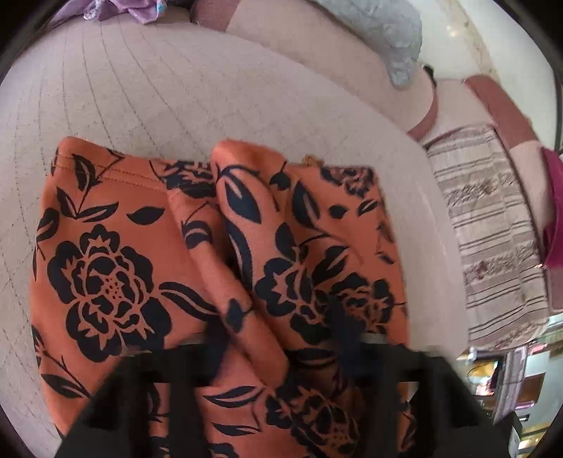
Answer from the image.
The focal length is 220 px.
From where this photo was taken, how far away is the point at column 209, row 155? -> 187 millimetres
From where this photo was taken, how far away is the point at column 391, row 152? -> 416 millimetres
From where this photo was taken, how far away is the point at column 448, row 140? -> 493 millimetres
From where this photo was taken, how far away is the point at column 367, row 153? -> 347 millimetres
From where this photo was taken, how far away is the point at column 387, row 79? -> 376 millimetres
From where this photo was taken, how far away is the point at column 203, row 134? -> 189 millimetres
